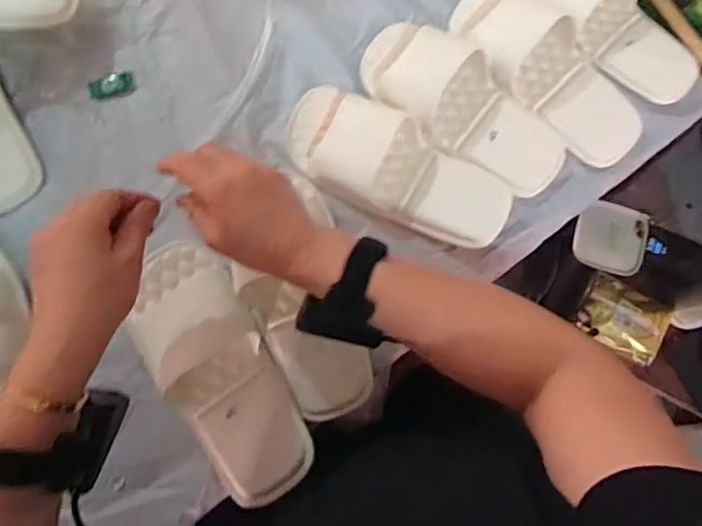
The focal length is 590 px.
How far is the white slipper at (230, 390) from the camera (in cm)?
51.2
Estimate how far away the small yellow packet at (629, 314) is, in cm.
91.5
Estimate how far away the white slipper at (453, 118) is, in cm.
59.0
